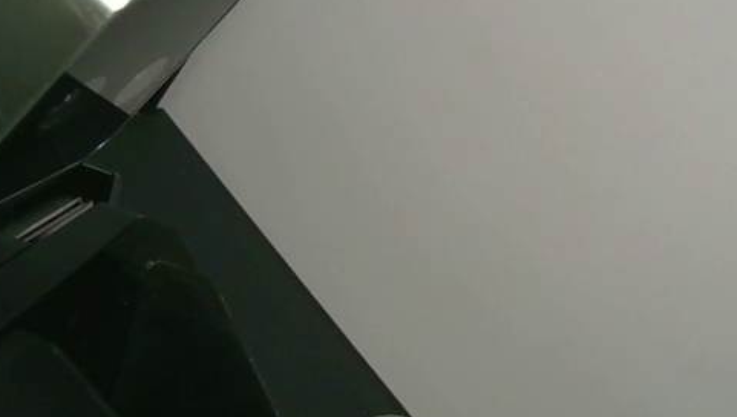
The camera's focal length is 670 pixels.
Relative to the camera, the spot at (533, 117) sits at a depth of 66.7 cm.
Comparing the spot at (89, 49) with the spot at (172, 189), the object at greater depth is the spot at (172, 189).
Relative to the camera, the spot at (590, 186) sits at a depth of 64.2 cm.
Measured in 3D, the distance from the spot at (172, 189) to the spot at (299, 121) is 16.6 cm.
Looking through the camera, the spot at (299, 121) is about 81.9 cm away.
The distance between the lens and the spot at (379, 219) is 77.0 cm.
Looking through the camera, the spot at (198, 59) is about 89.7 cm away.
